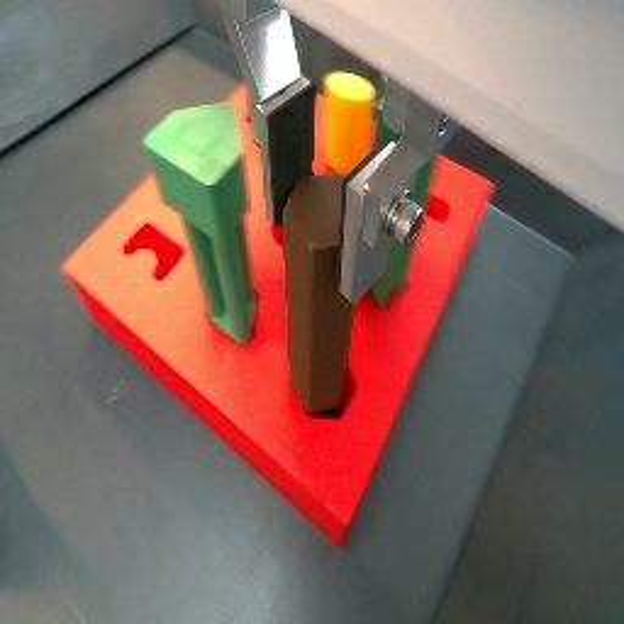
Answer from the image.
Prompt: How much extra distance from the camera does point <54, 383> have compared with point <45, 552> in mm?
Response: 49 mm

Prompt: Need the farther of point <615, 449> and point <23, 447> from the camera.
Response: point <23, 447>

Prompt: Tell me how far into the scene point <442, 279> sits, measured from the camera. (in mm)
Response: 255 mm

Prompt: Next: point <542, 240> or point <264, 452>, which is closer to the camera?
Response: point <264, 452>

